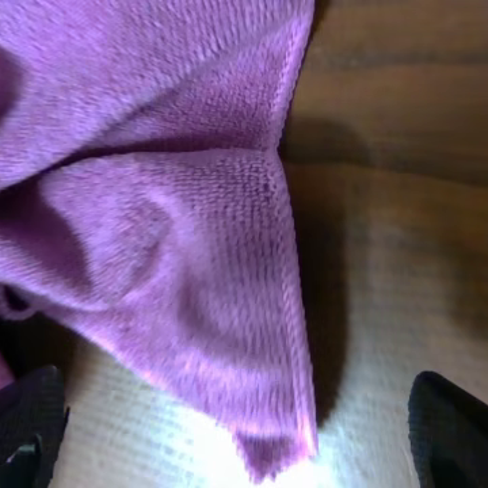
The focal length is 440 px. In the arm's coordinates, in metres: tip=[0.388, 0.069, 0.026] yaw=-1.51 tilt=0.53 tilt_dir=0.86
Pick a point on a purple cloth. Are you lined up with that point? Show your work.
Purple cloth: pixel (42, 161)
Going straight down, the gripper lands at: (268, 367)
Gap right in the picture ~ -0.068 m
Gap up in the picture ~ 0.056 m
Picture right, in the arm's axes = (cos(yaw), sin(yaw)) = (cos(-1.51), sin(-1.51)) = (0.061, -0.998)
Picture up, in the arm's axes = (-sin(yaw), cos(yaw)) = (0.998, 0.061)
Move = gap right * picture right + gap up * picture up = -0.068 * (0.061, -0.998) + 0.056 * (0.998, 0.061) = (0.052, 0.071) m
New position = tip + move = (0.388, 0.069) + (0.052, 0.071) = (0.440, 0.140) m
Length of the move = sqrt(0.052**2 + 0.071**2) = 0.088 m
Lined up (within 0.02 m)? 0.088 >= 0.02, so no
